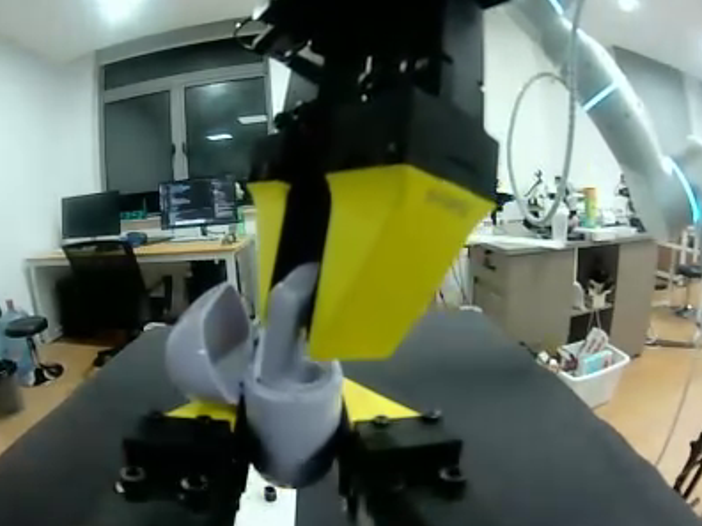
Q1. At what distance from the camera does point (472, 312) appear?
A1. 72.5 cm.

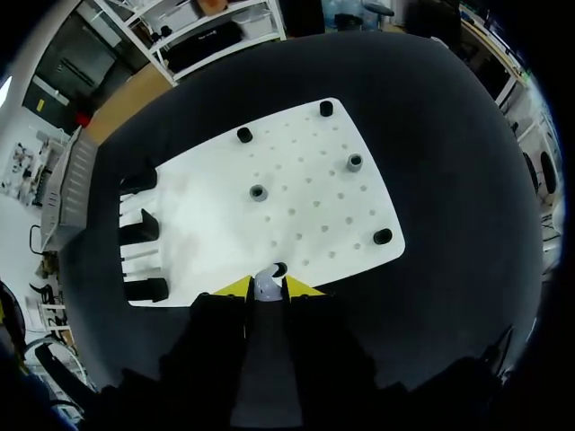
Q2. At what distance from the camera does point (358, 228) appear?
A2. 13.2 cm.

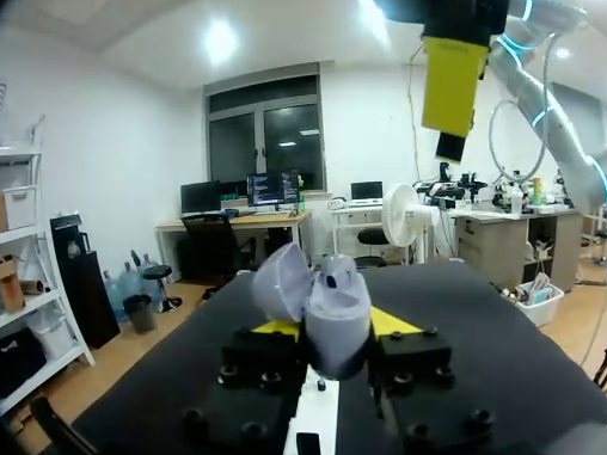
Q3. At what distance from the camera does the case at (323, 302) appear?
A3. 9.2 cm.

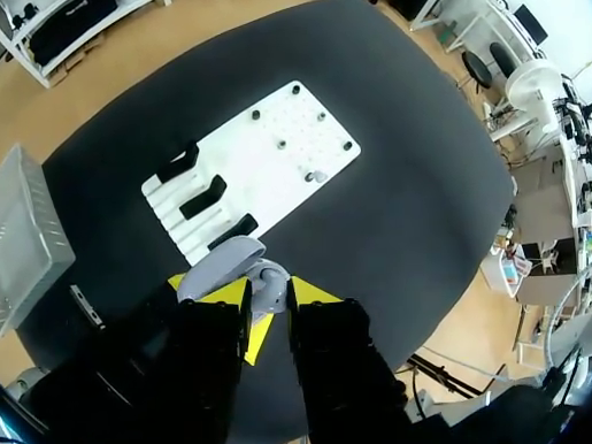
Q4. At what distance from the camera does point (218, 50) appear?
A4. 33.6 cm.

